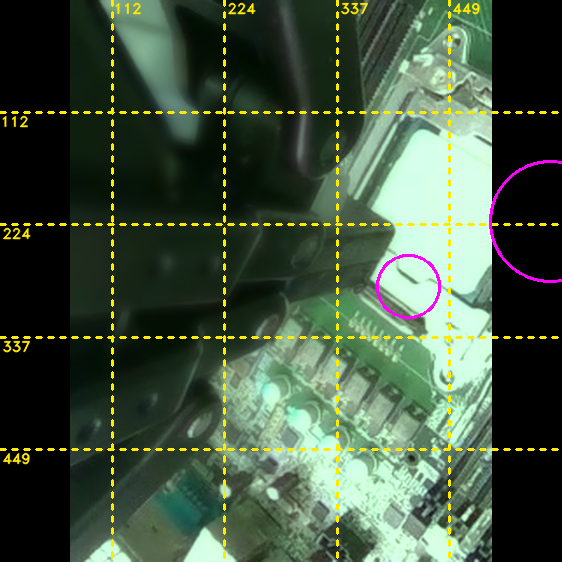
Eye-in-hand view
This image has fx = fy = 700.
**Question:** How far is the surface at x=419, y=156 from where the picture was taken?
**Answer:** about 8.7 in

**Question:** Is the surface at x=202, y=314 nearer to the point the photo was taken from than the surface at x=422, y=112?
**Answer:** yep

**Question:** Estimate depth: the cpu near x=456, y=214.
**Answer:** about 8.5 in

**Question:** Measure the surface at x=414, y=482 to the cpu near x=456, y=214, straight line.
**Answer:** about 3.7 in

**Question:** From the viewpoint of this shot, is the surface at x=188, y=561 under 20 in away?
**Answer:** yep

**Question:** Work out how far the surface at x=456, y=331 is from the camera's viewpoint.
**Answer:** about 8.8 in

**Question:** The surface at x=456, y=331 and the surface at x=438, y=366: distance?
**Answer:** about 0.6 in

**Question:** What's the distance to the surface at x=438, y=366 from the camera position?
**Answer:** about 9.1 in

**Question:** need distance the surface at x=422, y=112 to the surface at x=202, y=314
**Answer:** about 5.3 in

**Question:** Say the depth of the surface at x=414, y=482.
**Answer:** about 9.6 in

